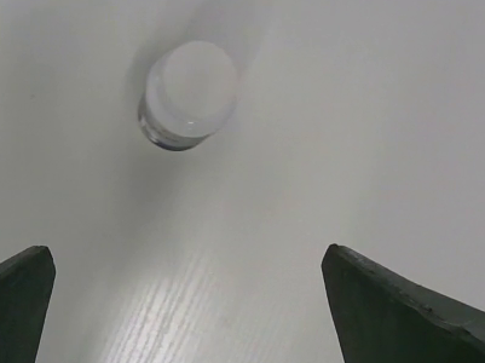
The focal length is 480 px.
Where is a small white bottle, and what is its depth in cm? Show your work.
Pixel: (189, 102)
Endpoints: (161, 58), (213, 133)
Size in pixels = √((213 − 161)² + (133 − 58)²) = 91 px
True size ≈ 4.8 cm
Depth = focal length × true size / size in pixels = 480 × 4.8 / 91 = 25.3 cm
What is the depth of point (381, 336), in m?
0.107
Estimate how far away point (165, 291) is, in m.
0.316
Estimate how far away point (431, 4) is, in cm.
36.0
